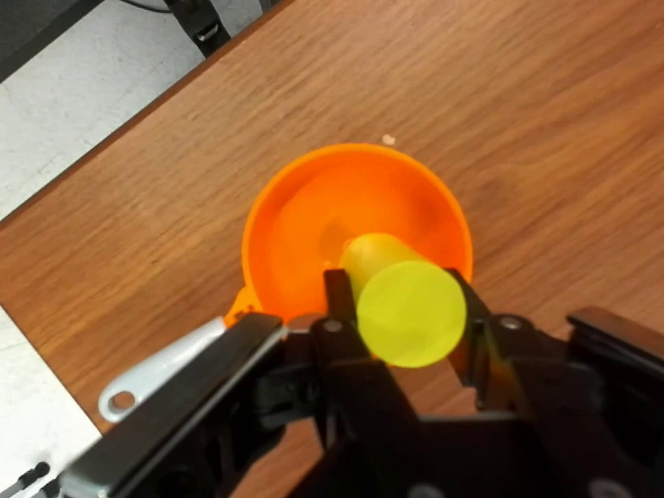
Q1. Any idea how far the spot at pixel column 328, row 290 is from the spot at pixel column 630, row 86 (cm)? No need to be exact. Don't use digits.
A1. Seventeen centimetres

Q2. So how far away from us is the spot at pixel column 138, row 319 in this picture (cm)? No need to be exact. Don't use digits.
A2. Twenty-three centimetres

Q3. Which sits in front relative to the camera, the spot at pixel column 630, row 86 or the spot at pixel column 188, row 367?
A3. The spot at pixel column 188, row 367

Q4. What's the range from the camera to the spot at pixel column 432, row 94 (cm)? No need to be exact. Don't use digits.
A4. Twenty-two centimetres

Q5. Checking: how far is the spot at pixel column 37, row 235 from my camera right now (cm)? No need to be exact. Don't use digits.
A5. Twenty-three centimetres

Q6. Give me the range from the camera to the spot at pixel column 328, row 290. Report lengths in cm. No need to be exact. Don't use digits.
A6. Fifteen centimetres

Q7. Tell me the distance from the camera to the spot at pixel column 423, row 270. Report lengths in cm. No need to be exact. Don't use digits.
A7. Fourteen centimetres

